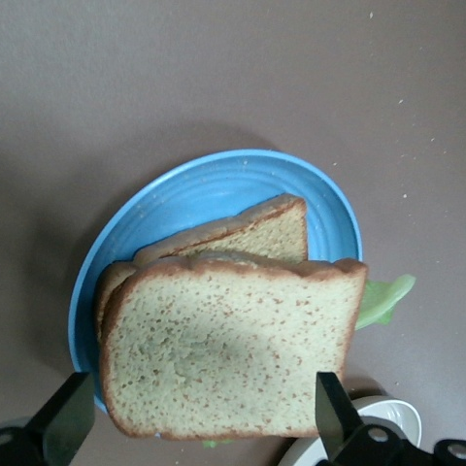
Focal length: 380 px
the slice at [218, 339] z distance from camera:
20.4 centimeters
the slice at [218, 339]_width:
13.9 centimeters
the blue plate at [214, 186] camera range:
22.2 centimeters
